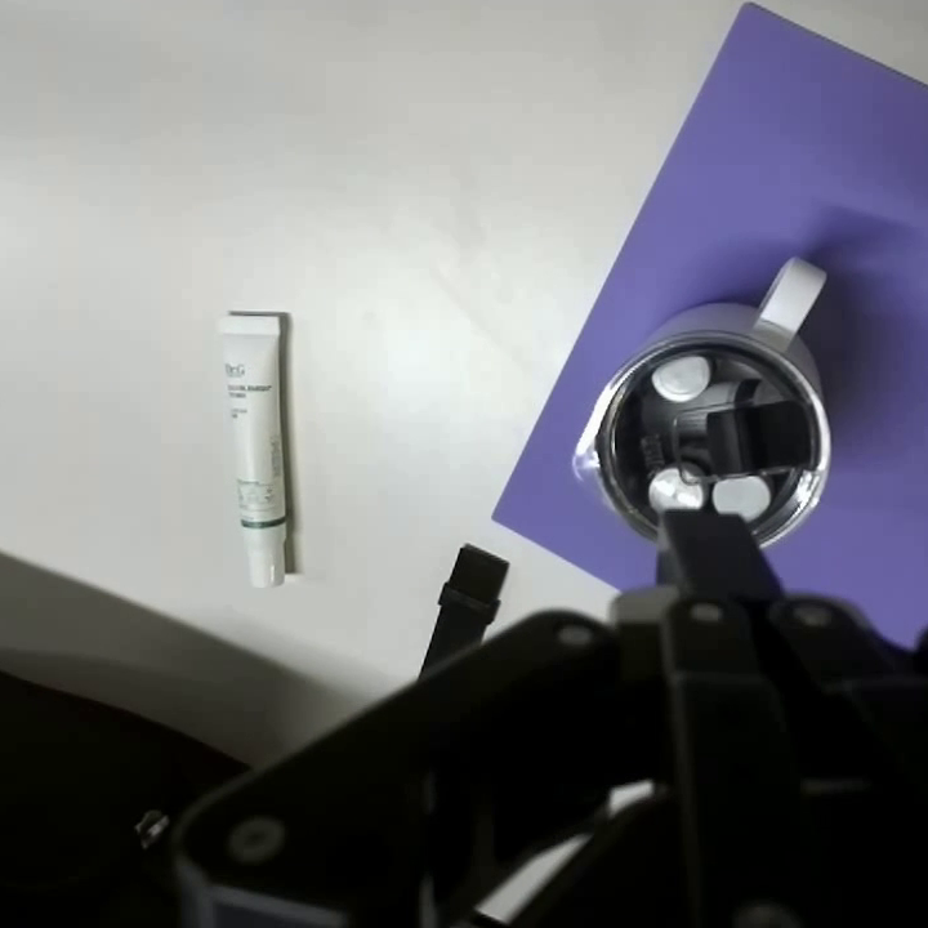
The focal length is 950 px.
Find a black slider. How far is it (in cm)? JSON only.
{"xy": [759, 440], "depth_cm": 34.3}
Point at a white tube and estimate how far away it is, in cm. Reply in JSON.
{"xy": [259, 440], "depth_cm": 48.5}
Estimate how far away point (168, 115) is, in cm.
46.6
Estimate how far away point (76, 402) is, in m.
0.526
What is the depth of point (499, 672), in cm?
11.2
